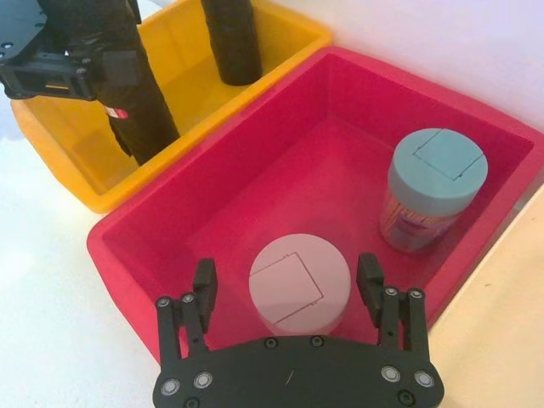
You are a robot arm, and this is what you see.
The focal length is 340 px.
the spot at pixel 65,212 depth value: 30.8 cm
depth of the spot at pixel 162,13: 33.9 cm
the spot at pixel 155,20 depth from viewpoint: 33.7 cm
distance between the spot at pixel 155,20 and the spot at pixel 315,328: 33.5 cm
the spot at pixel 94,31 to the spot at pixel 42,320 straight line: 22.1 cm
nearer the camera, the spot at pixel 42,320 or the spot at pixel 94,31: the spot at pixel 94,31
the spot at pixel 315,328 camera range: 15.7 cm
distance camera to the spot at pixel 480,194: 23.7 cm
